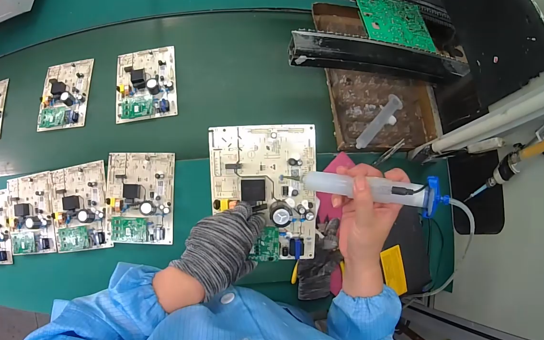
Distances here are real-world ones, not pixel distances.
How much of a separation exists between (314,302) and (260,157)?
356 mm

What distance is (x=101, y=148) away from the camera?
0.57 meters

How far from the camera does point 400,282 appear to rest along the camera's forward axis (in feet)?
1.83

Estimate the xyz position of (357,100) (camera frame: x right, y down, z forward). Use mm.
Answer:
(206, -164, 665)

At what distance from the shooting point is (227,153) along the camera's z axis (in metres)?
0.40

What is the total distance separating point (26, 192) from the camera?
0.51 m

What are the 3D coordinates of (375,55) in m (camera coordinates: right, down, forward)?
(0.215, -0.230, 0.536)

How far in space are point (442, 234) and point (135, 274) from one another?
66.9cm

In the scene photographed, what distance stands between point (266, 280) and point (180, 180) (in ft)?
0.90

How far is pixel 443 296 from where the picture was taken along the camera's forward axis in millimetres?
606

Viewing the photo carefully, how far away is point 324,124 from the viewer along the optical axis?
26.41 inches

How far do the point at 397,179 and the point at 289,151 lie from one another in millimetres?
150

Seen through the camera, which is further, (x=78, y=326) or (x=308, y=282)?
(x=308, y=282)

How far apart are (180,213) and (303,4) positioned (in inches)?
25.38

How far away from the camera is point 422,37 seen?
1.935 feet

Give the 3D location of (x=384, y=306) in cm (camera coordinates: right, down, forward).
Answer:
(14.9, 16.6, 32.5)

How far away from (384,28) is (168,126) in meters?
0.53

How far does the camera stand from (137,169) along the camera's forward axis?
0.57m

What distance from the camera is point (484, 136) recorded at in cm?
44.1
